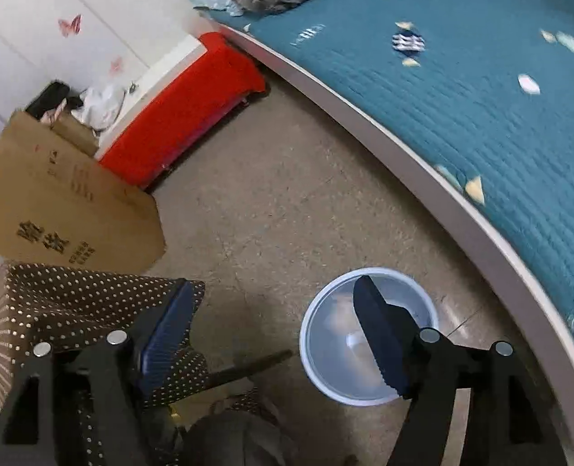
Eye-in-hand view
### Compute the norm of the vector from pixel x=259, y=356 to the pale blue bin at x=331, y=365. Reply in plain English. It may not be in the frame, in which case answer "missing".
Just about 0.300 m.

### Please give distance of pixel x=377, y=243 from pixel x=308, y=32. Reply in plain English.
roughly 0.588 m

